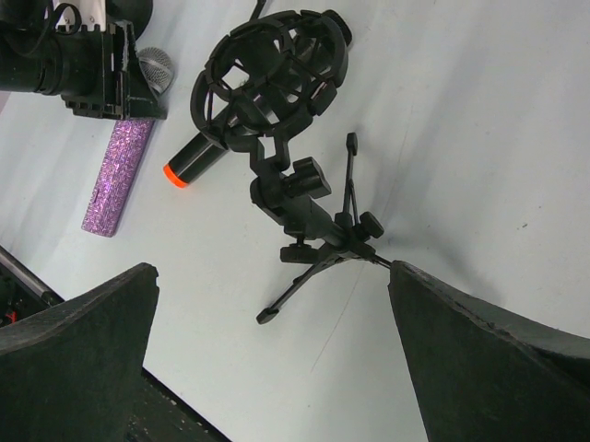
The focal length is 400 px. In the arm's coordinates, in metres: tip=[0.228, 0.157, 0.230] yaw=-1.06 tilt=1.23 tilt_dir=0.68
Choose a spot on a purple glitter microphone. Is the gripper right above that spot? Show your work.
Purple glitter microphone: at (131, 135)
Spot straight below the gripper: (383, 312)
Gap right in the image ~ -0.269 m
Gap up in the image ~ 0.211 m
Image right, in the arm's axes = (cos(yaw), sin(yaw)) = (cos(-1.06), sin(-1.06)) = (0.489, -0.872)
Image up, in the arm's axes = (-sin(yaw), cos(yaw)) = (0.872, 0.489)
Move = gap right * image right + gap up * image up = -0.269 * (0.489, -0.872) + 0.211 * (0.872, 0.489) = (0.052, 0.338) m
New position = tip + move = (0.228, 0.157) + (0.052, 0.338) = (0.280, 0.495) m
Length of the move = sqrt(0.052**2 + 0.338**2) = 0.342 m
Lined up (within 0.02 m)? 0.342 >= 0.02, so no
